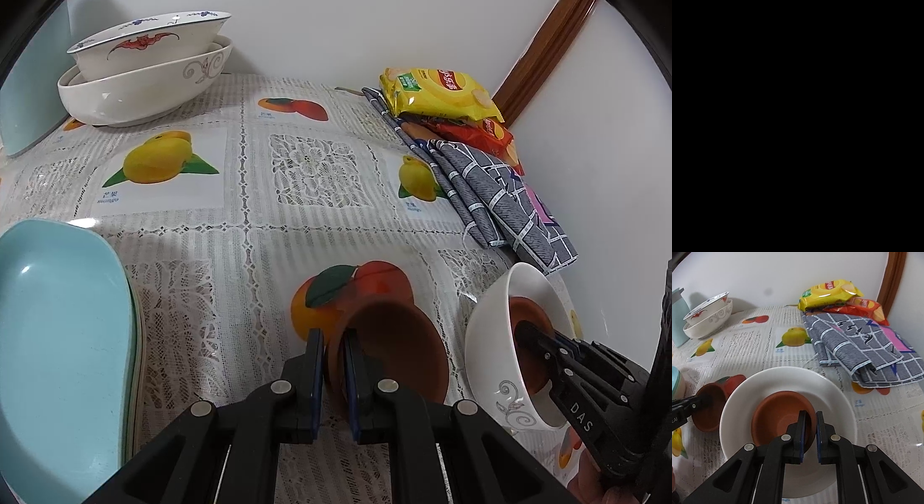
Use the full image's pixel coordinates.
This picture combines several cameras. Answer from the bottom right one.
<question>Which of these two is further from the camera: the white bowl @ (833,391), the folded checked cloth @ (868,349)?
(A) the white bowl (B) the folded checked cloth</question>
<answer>(B) the folded checked cloth</answer>
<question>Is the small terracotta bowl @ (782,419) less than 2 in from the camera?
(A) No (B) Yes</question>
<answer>(A) No</answer>
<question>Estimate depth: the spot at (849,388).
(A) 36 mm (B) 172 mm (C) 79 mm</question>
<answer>(B) 172 mm</answer>
